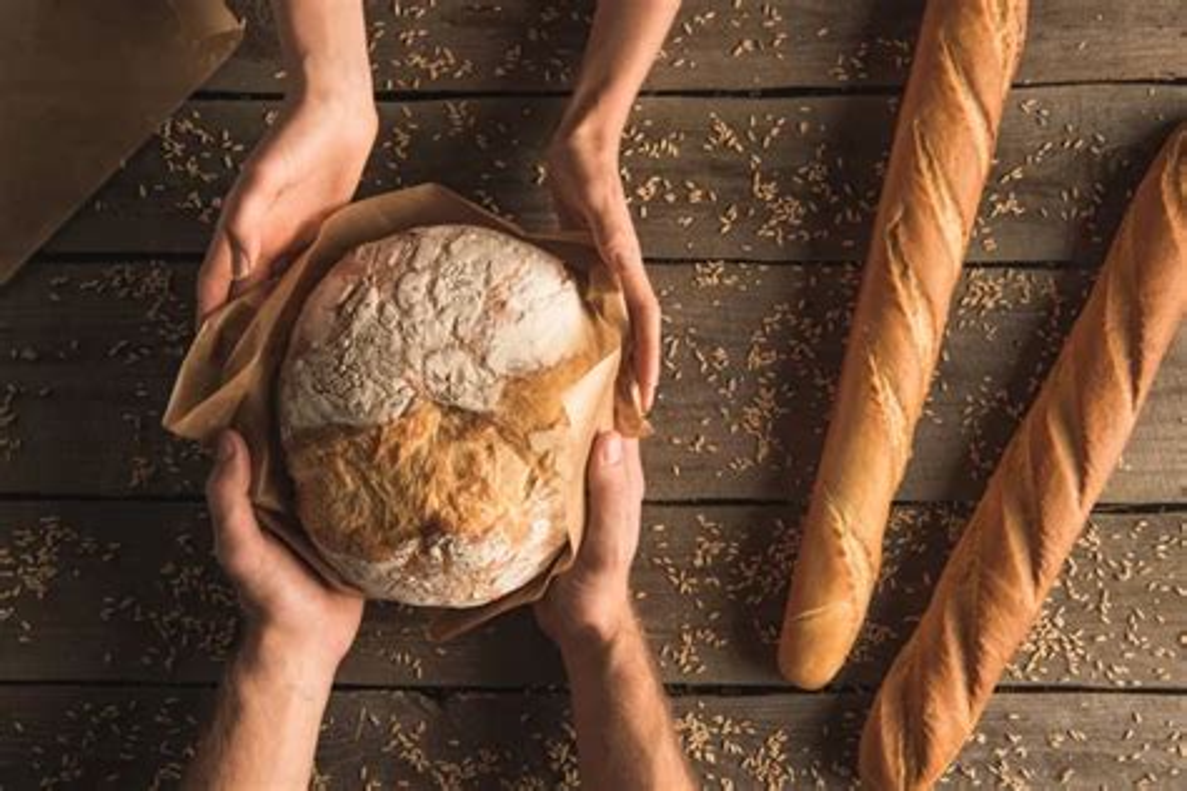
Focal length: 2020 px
dist the spot at (411, 36) to the round bread loaf at (434, 411), in m?
around 0.34 m
Need depth of the spot at (1022, 136) from the camera. (Unit: m)
around 1.41 m
what is distance between the spot at (837, 31) and the spot at (1022, 136)
(Unit: m)
around 0.15 m
